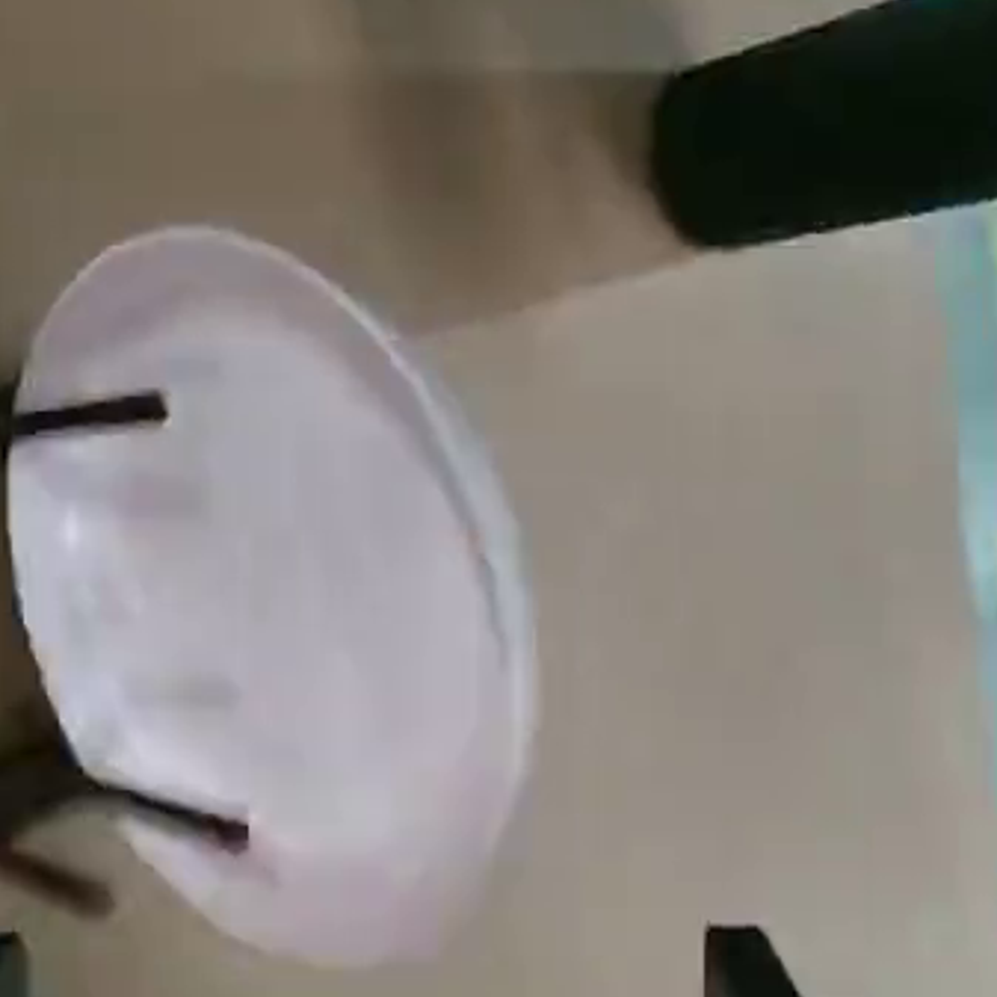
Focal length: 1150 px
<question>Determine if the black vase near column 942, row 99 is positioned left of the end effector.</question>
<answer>No</answer>
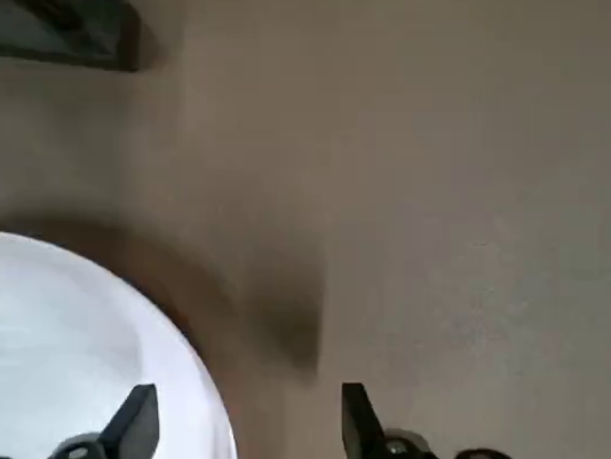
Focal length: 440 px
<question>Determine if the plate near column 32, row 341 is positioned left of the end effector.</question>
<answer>Yes</answer>
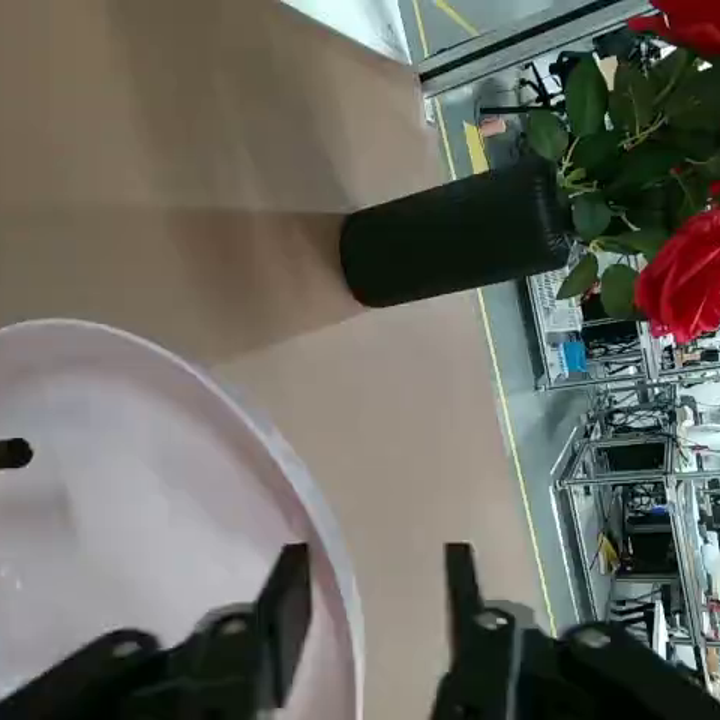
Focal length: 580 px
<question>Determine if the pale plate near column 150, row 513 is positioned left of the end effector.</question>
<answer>Yes</answer>
